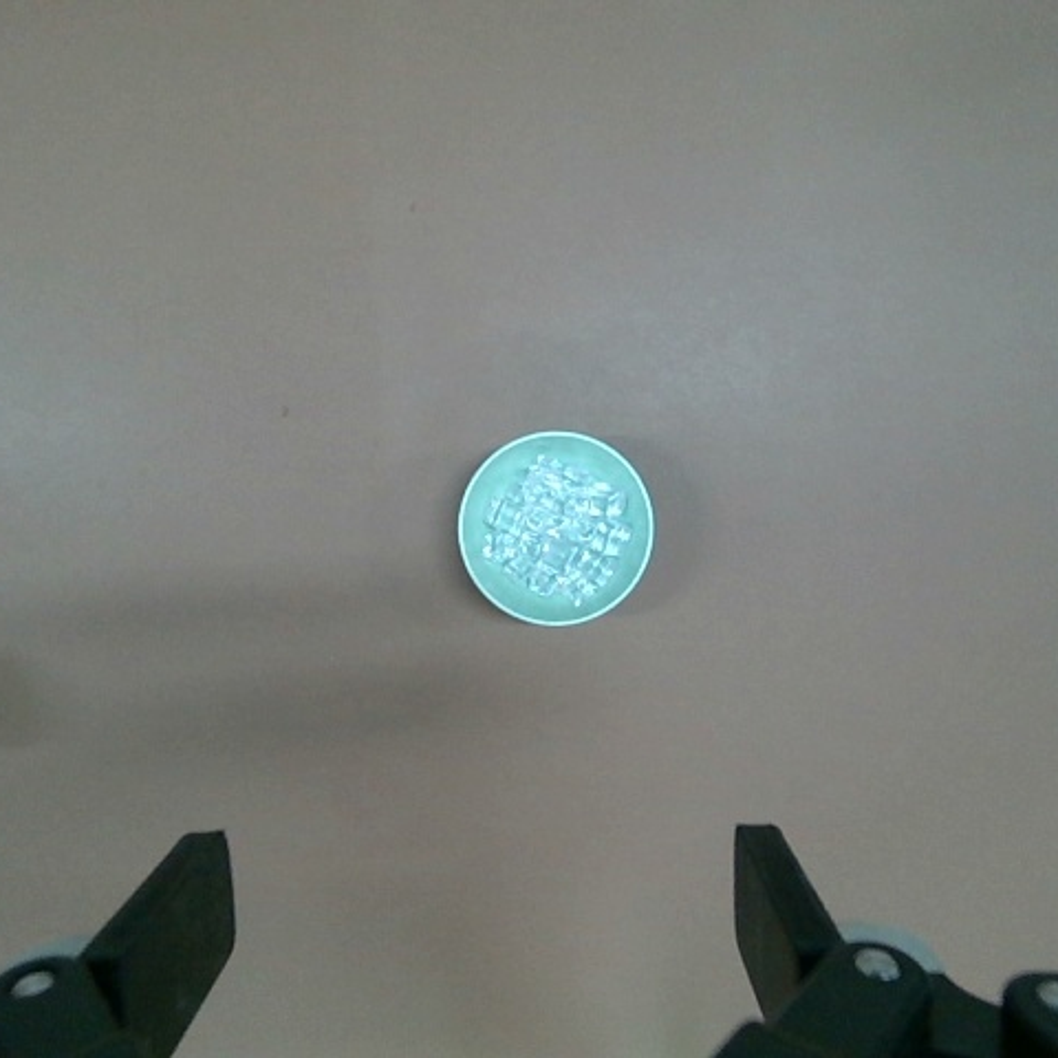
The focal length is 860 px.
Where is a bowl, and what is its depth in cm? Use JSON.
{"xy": [560, 527], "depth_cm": 61.7}
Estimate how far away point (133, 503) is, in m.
0.64
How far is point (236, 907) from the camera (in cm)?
67.1
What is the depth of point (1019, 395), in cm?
62.7
